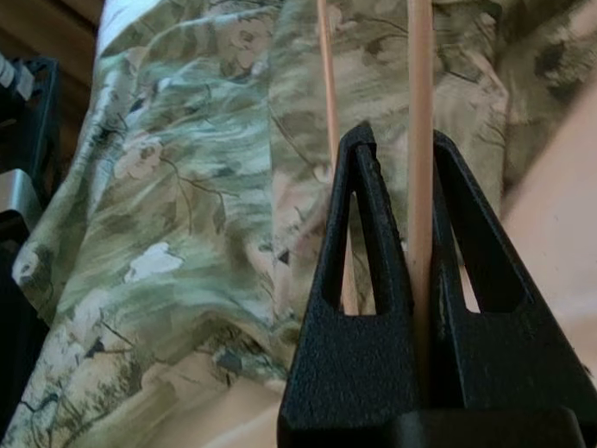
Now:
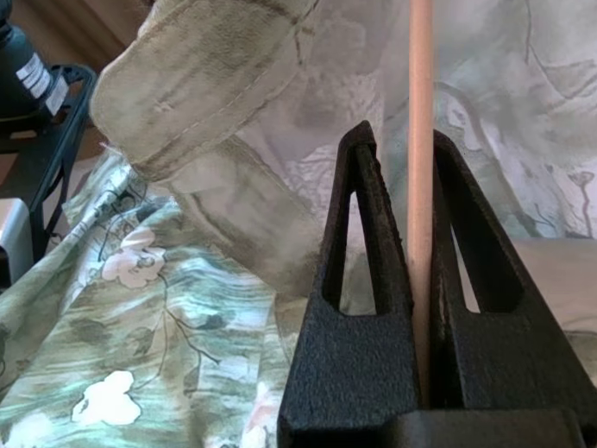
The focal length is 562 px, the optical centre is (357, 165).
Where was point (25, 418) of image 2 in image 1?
[84, 298]
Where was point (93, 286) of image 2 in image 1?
[110, 188]
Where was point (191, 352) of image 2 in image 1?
[212, 196]
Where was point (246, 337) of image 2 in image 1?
[257, 177]
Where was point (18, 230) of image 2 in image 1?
[26, 194]
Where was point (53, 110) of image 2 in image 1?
[26, 95]
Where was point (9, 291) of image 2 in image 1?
[41, 221]
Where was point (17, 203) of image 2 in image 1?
[18, 172]
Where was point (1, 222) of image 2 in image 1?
[9, 191]
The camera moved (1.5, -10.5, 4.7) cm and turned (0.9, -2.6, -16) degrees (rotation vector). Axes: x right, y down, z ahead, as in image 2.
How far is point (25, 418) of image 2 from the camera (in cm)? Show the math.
In image 1: (84, 298)
Lens distortion: small
Without the rotation = (84, 298) rotated by (-0.9, 2.6, 16) degrees = (87, 229)
Disparity in y = 229 - 418 = -189 px
Pixels from centre = 229 - 165 = 64 px
Depth = (focal length * move down - pixels from centre * move ahead) / disparity = (562 * (-10.5) - 64 * 4.7) / (-189) = (-5901 - 300.8) / (-189) = -6201.8 / (-189) = 32.8 cm
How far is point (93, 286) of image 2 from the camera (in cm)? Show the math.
In image 1: (110, 188)
Lens distortion: small
Without the rotation = (110, 188) rotated by (-0.9, 2.6, 16) degrees = (142, 132)
Disparity in y = 132 - 286 = -154 px
Pixels from centre = 132 - 165 = -33 px
Depth = (focal length * move down - pixels from centre * move ahead) / disparity = (562 * (-10.5) - (-33) * 4.7) / (-154) = (-5901 - (-155.1)) / (-154) = -5745.9 / (-154) = 37.3 cm
